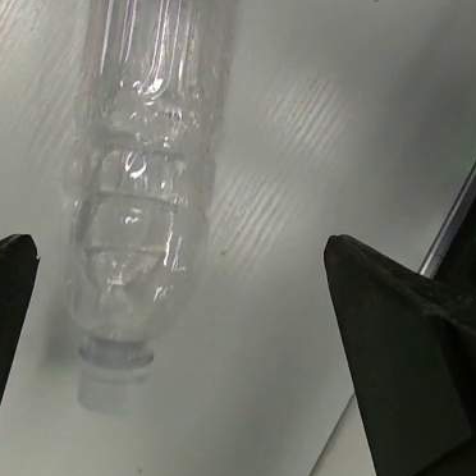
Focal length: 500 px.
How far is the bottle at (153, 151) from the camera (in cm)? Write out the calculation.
True size ≈ 6.4 cm
Endpoints: (81, 145), (211, 157)
Apparent size = √((211 - 81)² + (157 - 145)²) = 131 px
Depth = focal length × true size / apparent size = 500 × 6.4 / 131 = 24.4 cm
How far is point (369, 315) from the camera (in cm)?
11.6
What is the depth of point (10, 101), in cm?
22.7
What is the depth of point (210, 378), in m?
0.264
